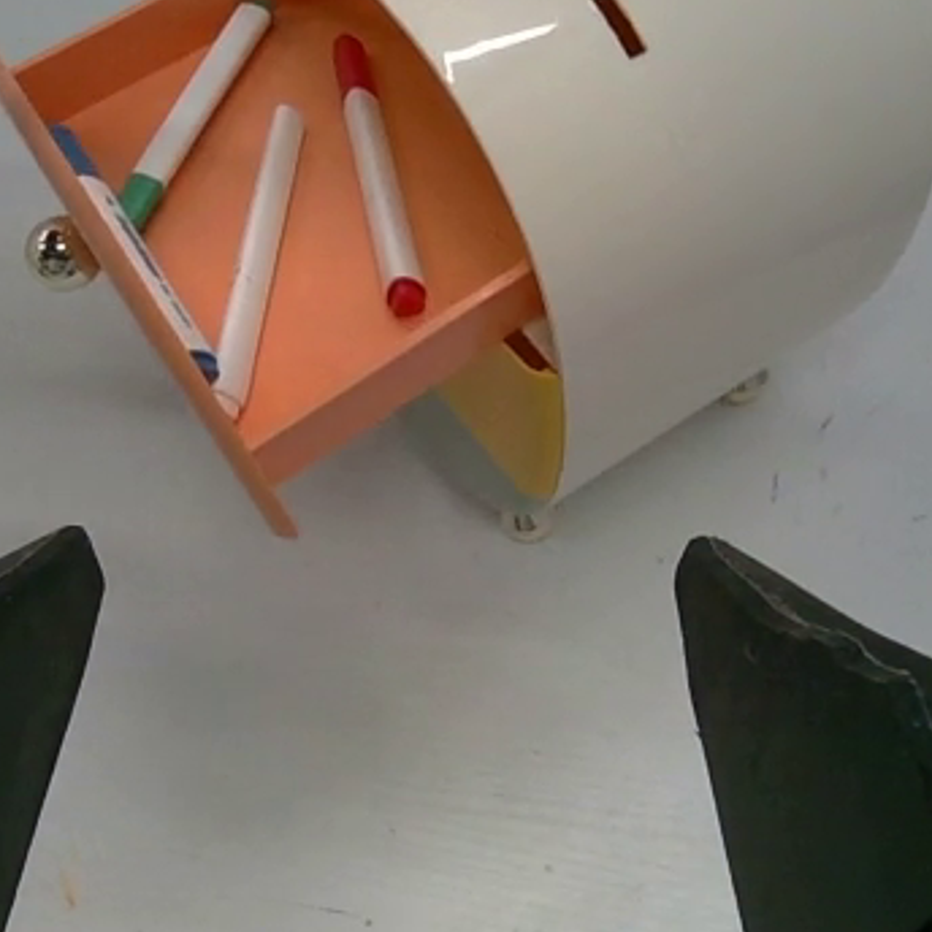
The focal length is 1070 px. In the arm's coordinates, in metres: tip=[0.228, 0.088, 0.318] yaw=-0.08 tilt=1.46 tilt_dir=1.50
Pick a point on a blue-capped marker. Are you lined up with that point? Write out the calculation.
Blue-capped marker: at (172, 307)
Where the gripper would land if lowered straight down: (493, 914)
Gap right in the image ≈ -0.074 m
Gap up in the image ≈ 0.121 m
Image right, in the arm's axes = (cos(yaw), sin(yaw)) = (cos(-0.08), sin(-0.08)) = (0.997, -0.080)
Image up, in the arm's axes = (-sin(yaw), cos(yaw)) = (0.080, 0.997)
Move = gap right * image right + gap up * image up = -0.074 * (0.997, -0.080) + 0.121 * (0.080, 0.997) = (-0.064, 0.127) m
Goal = tip + move = (0.228, 0.088) + (-0.064, 0.127) = (0.164, 0.215) m
Distance to move = sqrt((-0.064)^2 + 0.127^2) = 0.142 m
Lined up (within 0.02 m)? 0.142 >= 0.02, so no
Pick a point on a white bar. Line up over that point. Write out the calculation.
White bar: at (250, 20)
Where the gripper would land if lowered straight down: (493, 914)
Gap right in the image ≈ -0.073 m
Gap up in the image ≈ 0.277 m
Image right, in the arm's axes = (cos(yaw), sin(yaw)) = (cos(-0.08), sin(-0.08)) = (0.997, -0.080)
Image up, in the arm's axes = (-sin(yaw), cos(yaw)) = (0.080, 0.997)
Move = gap right * image right + gap up * image up = -0.073 * (0.997, -0.080) + 0.277 * (0.080, 0.997) = (-0.051, 0.282) m
Goal = tip + move = (0.228, 0.088) + (-0.051, 0.282) = (0.177, 0.370) m
Distance to move = sqrt((-0.051)^2 + 0.282^2) = 0.287 m
Lined up already (within 0.02 m)? 0.287 >= 0.02, so no
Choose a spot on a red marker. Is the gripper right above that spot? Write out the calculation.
Red marker: at (388, 226)
Where the gripper would land if lowered straight down: (493, 914)
Gap right in the image ≈ -0.019 m
Gap up in the image ≈ 0.174 m
Image right, in the arm's axes = (cos(yaw), sin(yaw)) = (cos(-0.08), sin(-0.08)) = (0.997, -0.080)
Image up, in the arm's axes = (-sin(yaw), cos(yaw)) = (0.080, 0.997)
Move = gap right * image right + gap up * image up = -0.019 * (0.997, -0.080) + 0.174 * (0.080, 0.997) = (-0.005, 0.175) m
Goal = tip + move = (0.228, 0.088) + (-0.005, 0.175) = (0.223, 0.263) m
Distance to move = sqrt((-0.005)^2 + 0.175^2) = 0.175 m
Lined up (within 0.02 m)? 0.175 >= 0.02, so no
